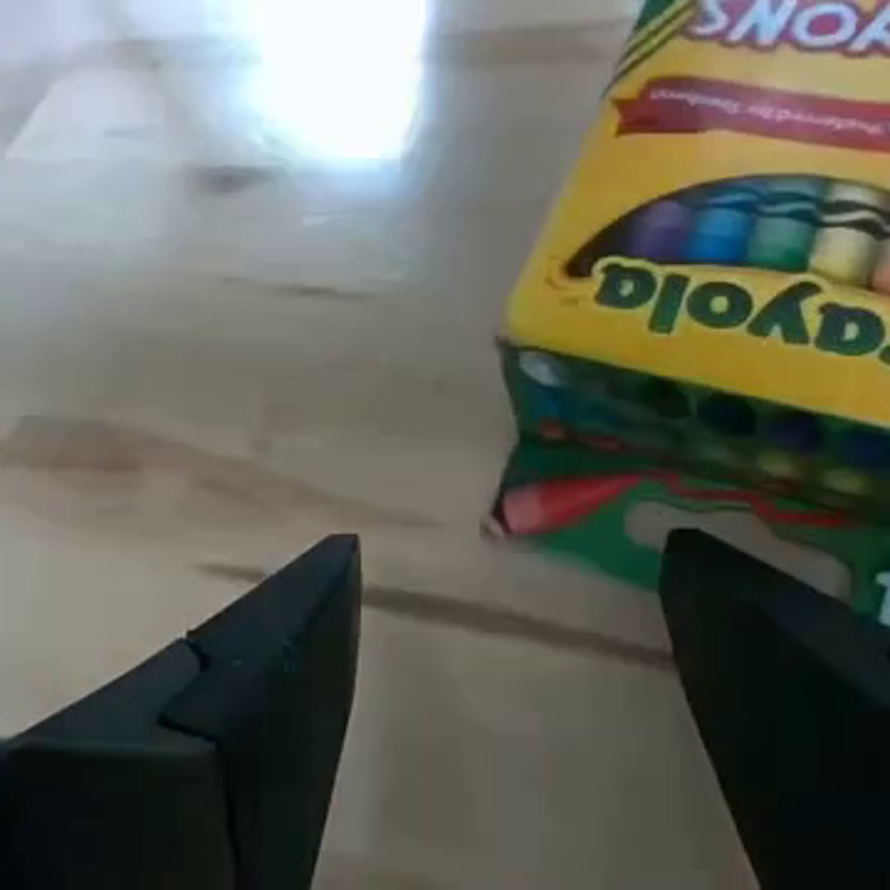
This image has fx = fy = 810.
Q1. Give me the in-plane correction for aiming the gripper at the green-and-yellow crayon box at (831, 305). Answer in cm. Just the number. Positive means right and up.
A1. (3.5, 3.8)

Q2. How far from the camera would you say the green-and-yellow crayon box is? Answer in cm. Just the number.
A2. 9.7

